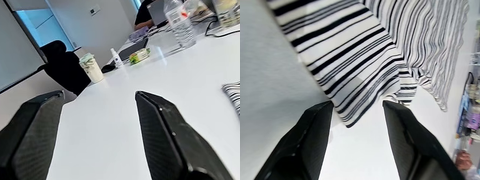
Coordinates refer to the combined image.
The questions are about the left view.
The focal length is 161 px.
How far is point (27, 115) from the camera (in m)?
0.066
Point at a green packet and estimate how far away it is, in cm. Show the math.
Pixel: (137, 56)
Opposite edges: (129, 61), (149, 50)
Apparent size = √((149 - 129)² + (61 - 50)²) = 23 px
Real size ≈ 11.5 cm
Distance from the camera = focal length · real size / apparent size = 161 · 11.5 / 23 = 80.5 cm
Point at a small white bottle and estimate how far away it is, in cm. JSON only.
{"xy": [116, 58], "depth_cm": 92.2}
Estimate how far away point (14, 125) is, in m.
0.062
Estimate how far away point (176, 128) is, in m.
0.061
